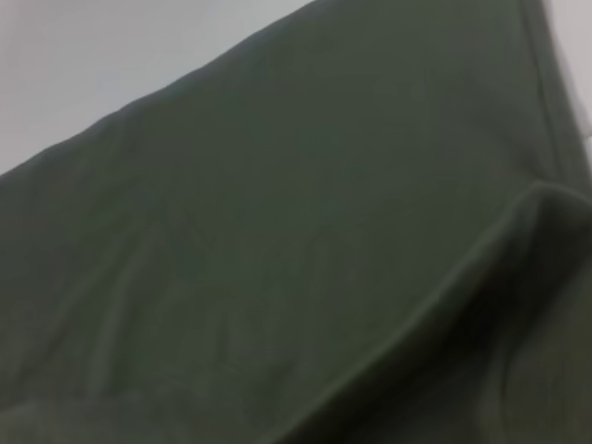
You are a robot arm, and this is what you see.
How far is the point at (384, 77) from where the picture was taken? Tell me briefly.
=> Somewhere near 46.6 centimetres.
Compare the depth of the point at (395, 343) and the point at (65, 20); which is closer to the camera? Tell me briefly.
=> Going with the point at (395, 343).
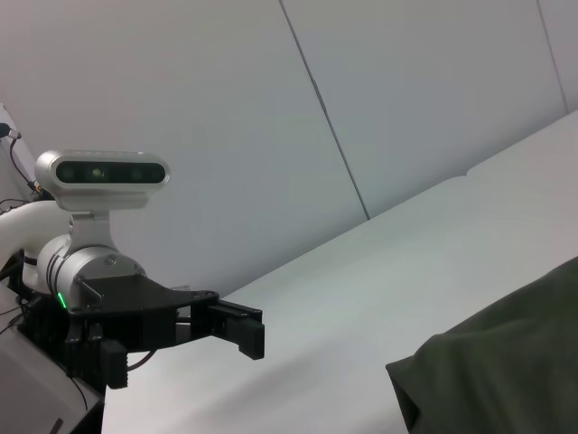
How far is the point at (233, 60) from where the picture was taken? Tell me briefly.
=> Somewhere near 77.7 centimetres.
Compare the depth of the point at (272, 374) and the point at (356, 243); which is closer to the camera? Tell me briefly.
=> Going with the point at (272, 374).
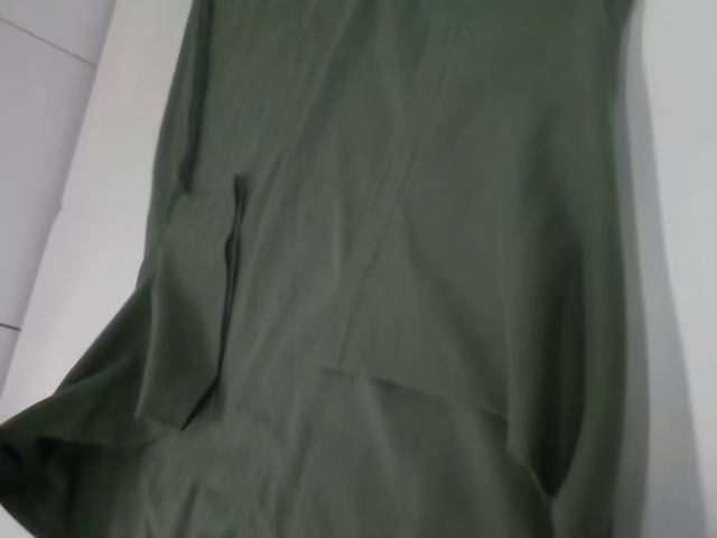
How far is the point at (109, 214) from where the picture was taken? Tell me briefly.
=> Somewhere near 71.2 centimetres.
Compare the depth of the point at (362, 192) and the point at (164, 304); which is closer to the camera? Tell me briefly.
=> Going with the point at (362, 192).
